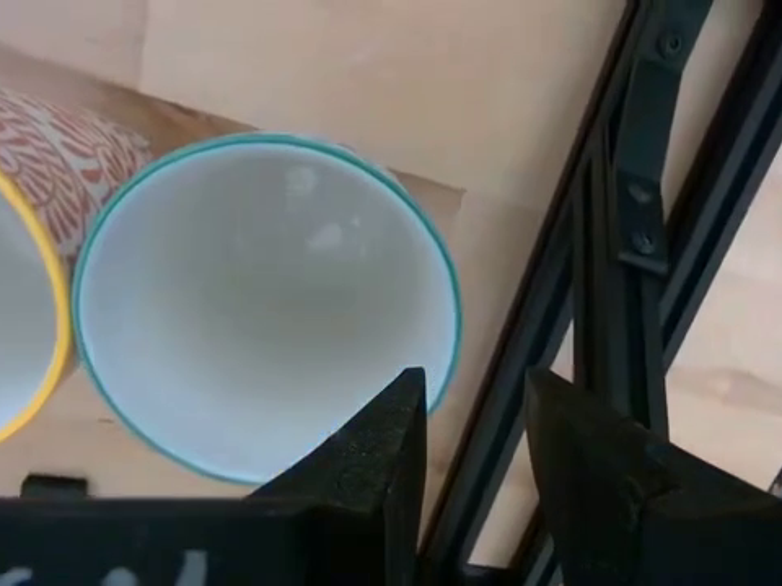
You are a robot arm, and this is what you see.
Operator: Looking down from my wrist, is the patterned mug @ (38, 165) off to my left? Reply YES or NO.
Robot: YES
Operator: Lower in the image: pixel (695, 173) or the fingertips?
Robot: In the image, the fingertips appear lower than pixel (695, 173).
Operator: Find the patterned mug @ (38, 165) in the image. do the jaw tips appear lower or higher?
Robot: In the image, the jaw tips appear lower than the patterned mug @ (38, 165).
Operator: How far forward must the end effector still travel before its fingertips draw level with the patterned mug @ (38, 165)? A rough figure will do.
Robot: 0.02 m or so.
